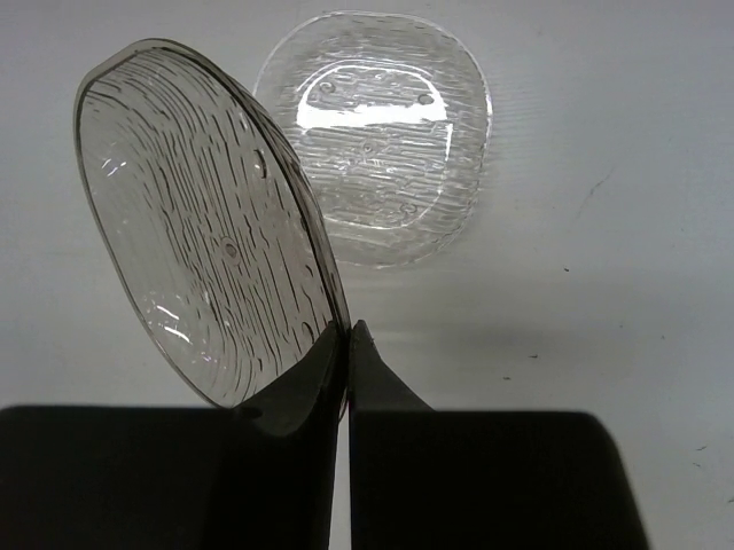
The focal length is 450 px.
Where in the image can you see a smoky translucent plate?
[212,229]

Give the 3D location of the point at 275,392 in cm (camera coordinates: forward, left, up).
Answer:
(8.7, 1.8, -2.1)

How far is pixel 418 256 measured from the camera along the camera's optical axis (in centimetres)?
28.4

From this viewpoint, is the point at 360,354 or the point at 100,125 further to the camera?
the point at 100,125

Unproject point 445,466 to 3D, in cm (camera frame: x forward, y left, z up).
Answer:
(3.1, -0.5, -1.3)

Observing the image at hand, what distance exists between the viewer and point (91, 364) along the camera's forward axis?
1.171 feet

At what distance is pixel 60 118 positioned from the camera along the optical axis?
0.325 meters

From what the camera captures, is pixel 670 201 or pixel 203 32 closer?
pixel 670 201

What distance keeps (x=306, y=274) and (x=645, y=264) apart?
0.202 m

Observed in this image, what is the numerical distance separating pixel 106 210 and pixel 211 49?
0.153 meters

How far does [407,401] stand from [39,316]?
389mm

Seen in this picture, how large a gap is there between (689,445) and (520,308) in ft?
0.427

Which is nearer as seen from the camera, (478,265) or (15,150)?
(478,265)

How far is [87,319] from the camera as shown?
1.148ft

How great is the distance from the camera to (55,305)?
354 millimetres

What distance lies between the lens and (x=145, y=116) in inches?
6.76

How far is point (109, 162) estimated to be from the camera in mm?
185

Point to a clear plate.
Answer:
[373,131]

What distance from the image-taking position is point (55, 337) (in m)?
0.360
